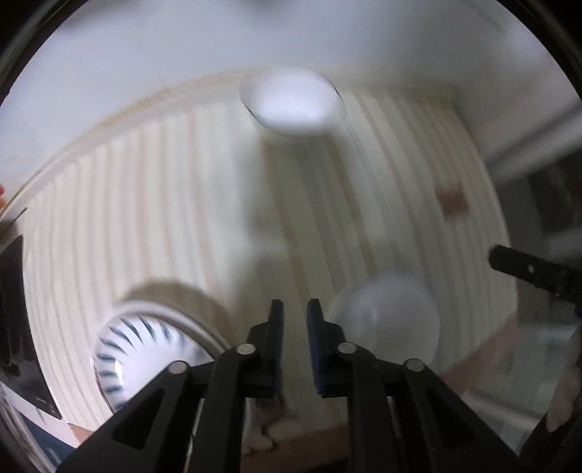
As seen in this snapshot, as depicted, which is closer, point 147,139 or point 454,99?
point 147,139

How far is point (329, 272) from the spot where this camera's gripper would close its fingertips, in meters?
0.13

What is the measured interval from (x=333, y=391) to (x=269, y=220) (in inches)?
8.34

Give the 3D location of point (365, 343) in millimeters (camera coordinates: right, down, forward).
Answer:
(87, 114, 233)

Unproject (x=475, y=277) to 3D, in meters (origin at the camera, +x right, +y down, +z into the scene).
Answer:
(0.305, 0.053, 0.274)

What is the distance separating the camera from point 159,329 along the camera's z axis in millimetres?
194

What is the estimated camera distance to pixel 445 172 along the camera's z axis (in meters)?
0.30

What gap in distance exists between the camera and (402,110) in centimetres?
31.0

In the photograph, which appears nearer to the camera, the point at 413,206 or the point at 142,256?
the point at 142,256

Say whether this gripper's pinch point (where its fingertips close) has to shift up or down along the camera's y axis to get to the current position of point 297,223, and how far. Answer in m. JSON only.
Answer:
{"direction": "up", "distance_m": 0.060}

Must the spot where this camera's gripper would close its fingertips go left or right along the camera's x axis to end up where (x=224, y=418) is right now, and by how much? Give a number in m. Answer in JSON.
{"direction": "left", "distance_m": 0.017}

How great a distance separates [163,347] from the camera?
0.20 metres

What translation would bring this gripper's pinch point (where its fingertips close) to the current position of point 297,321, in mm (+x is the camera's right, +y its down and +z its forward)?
(7, 51, 110)

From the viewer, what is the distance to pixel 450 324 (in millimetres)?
257

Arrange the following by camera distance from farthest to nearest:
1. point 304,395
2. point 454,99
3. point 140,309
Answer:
point 454,99 → point 304,395 → point 140,309

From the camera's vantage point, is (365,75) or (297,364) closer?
(297,364)

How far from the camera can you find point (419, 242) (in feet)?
0.89

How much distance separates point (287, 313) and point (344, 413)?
16.2 centimetres

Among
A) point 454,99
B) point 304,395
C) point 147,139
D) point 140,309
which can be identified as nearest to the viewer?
point 140,309

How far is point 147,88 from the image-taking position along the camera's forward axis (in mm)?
206

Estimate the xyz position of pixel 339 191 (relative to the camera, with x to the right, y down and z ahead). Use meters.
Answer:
(0.060, -0.067, 0.270)

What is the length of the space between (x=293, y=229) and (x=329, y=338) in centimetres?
18.5

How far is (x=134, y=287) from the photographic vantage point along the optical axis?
0.746 ft

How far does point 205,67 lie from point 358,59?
0.23 metres

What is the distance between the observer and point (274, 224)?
256 mm

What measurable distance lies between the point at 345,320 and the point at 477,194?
0.34 m

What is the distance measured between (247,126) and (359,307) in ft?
0.91
